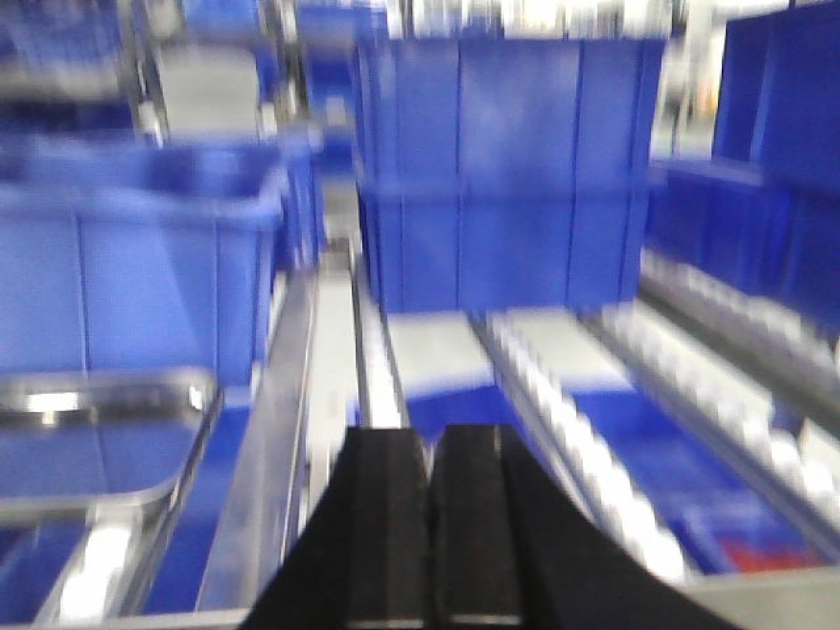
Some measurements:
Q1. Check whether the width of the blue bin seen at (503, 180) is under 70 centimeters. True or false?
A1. True.

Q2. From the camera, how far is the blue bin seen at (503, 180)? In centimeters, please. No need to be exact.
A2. 74 centimeters.

